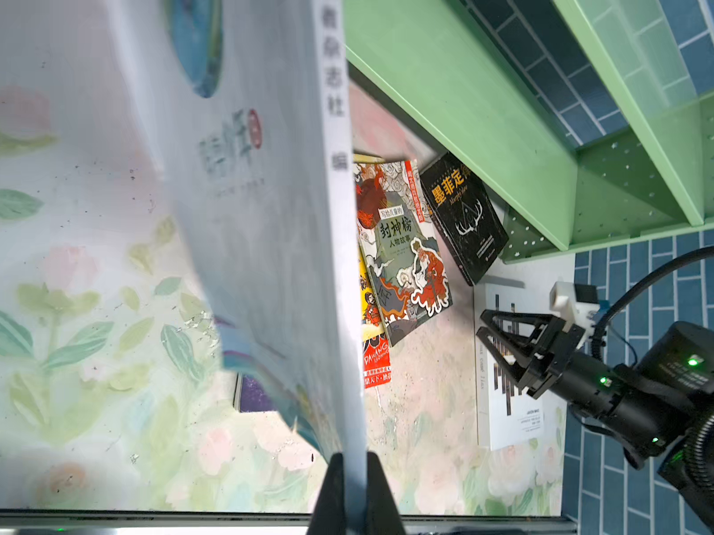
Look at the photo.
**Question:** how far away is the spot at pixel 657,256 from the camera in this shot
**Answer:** 73.4 cm

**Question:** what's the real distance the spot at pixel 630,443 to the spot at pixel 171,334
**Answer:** 47.3 cm

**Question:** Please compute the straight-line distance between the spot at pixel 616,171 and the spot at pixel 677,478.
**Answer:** 43.6 cm

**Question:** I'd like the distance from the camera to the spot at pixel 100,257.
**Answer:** 27.5 cm

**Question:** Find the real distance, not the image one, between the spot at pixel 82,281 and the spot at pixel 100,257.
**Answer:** 2.4 cm

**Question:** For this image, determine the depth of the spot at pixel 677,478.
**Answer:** 25.6 cm

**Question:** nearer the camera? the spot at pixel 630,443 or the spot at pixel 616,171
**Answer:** The spot at pixel 630,443

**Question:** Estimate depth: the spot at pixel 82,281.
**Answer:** 26.5 cm

